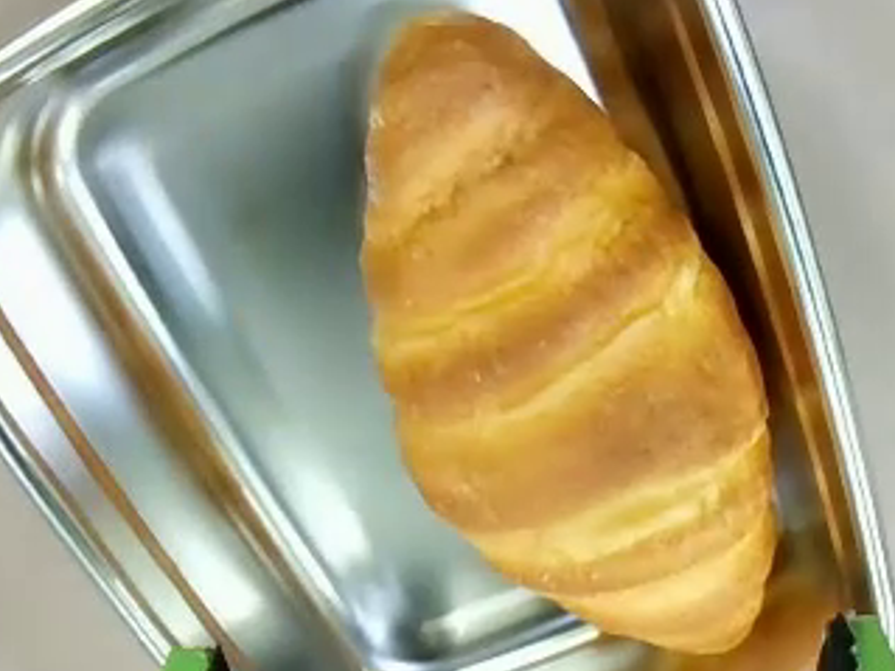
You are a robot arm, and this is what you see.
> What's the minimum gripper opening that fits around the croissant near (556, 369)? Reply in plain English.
Around 6.1 cm, I'd say.
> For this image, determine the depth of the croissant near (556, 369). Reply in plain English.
It's roughly 16.5 cm from the lens.
